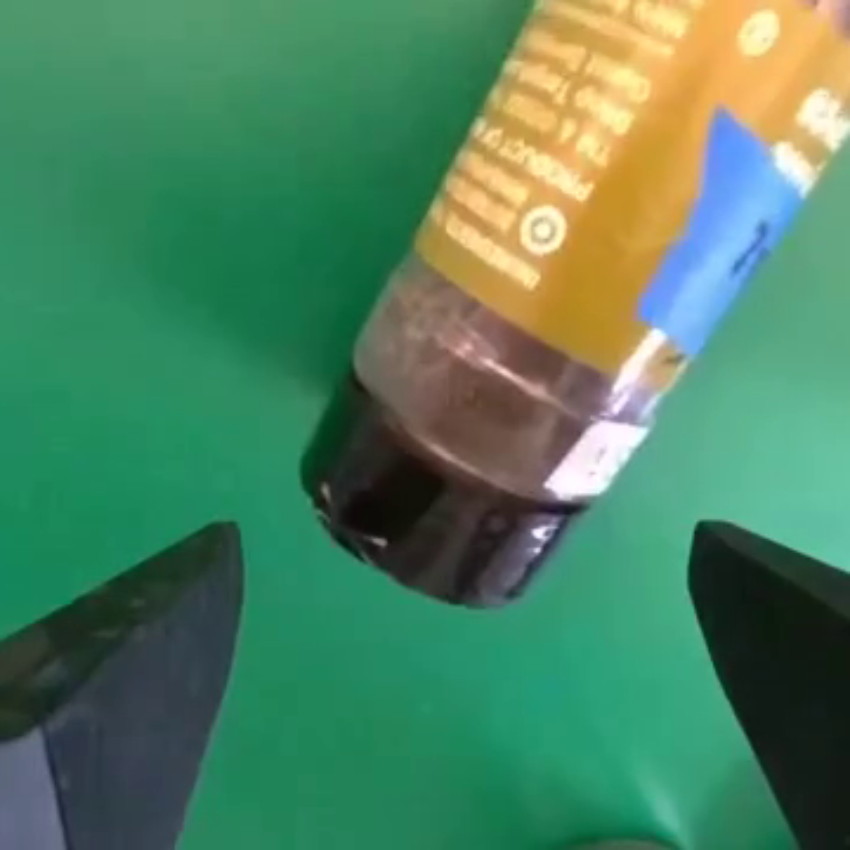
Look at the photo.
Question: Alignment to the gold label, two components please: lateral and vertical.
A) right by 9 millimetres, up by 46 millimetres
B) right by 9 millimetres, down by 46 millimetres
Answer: A) right by 9 millimetres, up by 46 millimetres

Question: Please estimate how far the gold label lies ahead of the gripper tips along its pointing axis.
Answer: 6 millimetres

